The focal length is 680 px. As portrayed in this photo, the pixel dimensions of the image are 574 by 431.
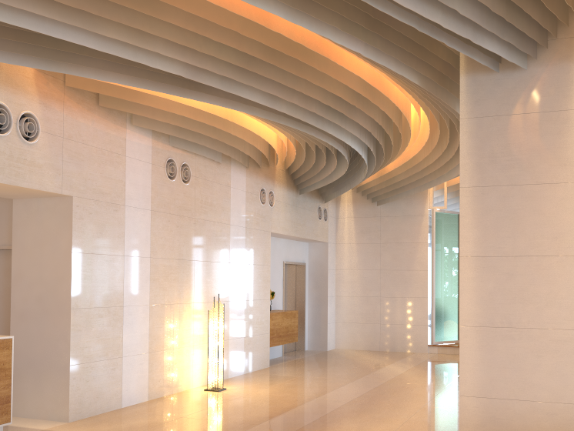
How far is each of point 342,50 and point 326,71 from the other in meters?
0.29

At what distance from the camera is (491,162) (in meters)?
6.14

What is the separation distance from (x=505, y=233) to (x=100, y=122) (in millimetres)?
5009

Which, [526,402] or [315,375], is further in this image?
[315,375]

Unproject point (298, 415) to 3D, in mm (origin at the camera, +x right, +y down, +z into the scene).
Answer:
(137, 2451, 8236)

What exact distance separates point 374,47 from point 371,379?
23.0ft

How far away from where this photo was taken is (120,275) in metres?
8.66

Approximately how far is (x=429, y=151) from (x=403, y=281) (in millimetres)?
5322

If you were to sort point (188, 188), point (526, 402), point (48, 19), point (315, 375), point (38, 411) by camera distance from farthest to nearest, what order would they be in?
point (315, 375)
point (188, 188)
point (38, 411)
point (526, 402)
point (48, 19)

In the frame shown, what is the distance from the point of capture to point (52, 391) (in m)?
7.75

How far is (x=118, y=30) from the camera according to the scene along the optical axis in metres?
5.64

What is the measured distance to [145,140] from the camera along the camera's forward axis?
9321mm

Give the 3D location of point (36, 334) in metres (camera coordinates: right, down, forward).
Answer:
(-2.95, 1.40, 7.91)

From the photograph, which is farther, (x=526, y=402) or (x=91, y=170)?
(x=91, y=170)

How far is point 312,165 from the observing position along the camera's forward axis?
12.4 metres

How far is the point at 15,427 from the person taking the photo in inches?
289

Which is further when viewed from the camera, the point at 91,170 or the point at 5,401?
the point at 91,170

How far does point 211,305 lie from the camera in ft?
35.7

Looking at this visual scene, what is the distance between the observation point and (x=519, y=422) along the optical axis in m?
5.83

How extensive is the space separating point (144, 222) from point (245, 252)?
3210 mm

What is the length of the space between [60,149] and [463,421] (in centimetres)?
516

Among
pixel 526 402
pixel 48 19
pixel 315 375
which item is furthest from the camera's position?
pixel 315 375

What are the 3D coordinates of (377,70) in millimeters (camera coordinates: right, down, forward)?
(1015, -1623, 7816)
